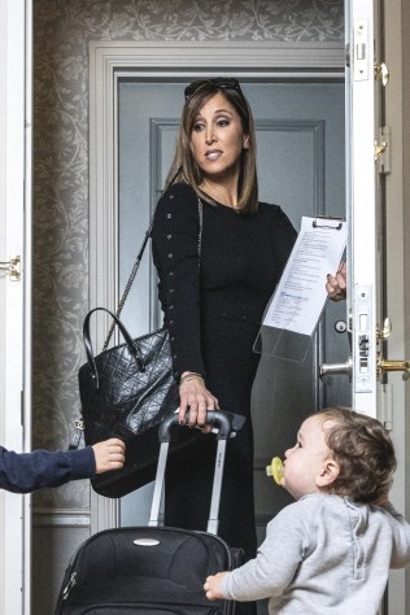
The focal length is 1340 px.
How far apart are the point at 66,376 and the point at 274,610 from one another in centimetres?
196

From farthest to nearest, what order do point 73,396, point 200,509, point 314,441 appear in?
point 73,396
point 200,509
point 314,441

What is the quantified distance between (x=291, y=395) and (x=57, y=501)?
31.8 inches

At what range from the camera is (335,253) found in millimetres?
2707

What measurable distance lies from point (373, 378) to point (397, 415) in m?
0.74

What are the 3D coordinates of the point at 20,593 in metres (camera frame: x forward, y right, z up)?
(2.97, -0.42, -0.64)

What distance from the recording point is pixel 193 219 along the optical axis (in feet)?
9.79

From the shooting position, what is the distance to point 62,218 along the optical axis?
428cm

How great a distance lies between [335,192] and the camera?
4.35m

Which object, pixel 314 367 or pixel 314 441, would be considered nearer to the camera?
pixel 314 441

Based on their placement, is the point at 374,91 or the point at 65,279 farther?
the point at 65,279

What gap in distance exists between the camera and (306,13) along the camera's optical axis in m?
4.48

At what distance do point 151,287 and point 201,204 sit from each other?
50.0 inches

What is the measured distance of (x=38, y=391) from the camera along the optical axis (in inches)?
164

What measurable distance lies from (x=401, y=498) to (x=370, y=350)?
2.54 feet

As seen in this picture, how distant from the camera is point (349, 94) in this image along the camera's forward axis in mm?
2489

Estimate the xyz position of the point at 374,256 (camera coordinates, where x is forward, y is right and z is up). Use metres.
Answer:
(2.41, 0.30, 0.09)

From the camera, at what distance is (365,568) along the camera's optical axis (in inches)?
89.1

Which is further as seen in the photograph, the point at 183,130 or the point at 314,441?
the point at 183,130

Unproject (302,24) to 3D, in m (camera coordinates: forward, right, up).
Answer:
(4.47, 0.32, 0.92)

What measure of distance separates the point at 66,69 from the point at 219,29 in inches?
20.3

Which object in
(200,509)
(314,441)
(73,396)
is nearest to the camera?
(314,441)

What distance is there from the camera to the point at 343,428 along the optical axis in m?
2.28
